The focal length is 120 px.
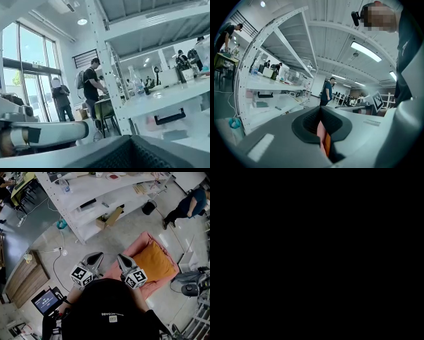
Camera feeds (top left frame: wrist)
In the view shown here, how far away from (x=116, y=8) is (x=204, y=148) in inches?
51.94

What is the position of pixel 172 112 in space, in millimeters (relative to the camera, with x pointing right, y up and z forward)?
(363, -164, 597)

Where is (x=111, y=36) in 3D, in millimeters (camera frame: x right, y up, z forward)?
(32, 260, 635)

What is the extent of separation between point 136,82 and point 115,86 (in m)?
0.211

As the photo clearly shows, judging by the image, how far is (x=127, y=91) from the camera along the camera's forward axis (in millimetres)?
1154

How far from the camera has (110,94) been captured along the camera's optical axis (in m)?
0.624

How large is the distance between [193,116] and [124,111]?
1.399ft

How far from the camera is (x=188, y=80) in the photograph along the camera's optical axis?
70.1 cm

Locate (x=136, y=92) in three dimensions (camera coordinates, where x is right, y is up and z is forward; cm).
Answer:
(19.7, -5.6, 76.6)

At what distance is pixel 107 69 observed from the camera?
63.2cm

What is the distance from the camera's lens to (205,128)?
1.966 ft

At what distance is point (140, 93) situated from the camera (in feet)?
2.479

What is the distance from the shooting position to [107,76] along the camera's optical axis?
0.632 meters

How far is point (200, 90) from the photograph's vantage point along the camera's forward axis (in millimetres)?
499

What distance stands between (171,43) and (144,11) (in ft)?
1.528

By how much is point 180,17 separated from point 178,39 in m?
0.623

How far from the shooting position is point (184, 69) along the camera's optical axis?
734 millimetres
